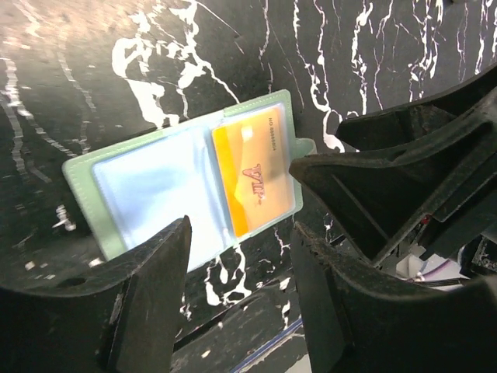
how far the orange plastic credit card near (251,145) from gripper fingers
~8.4 centimeters
